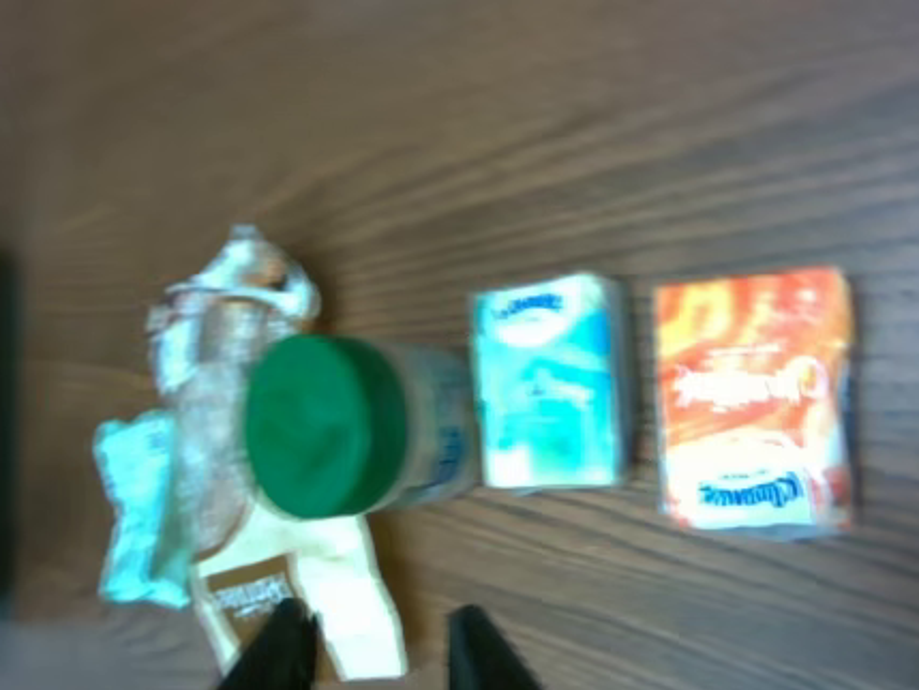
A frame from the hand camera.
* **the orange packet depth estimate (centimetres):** 20
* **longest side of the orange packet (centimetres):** 7
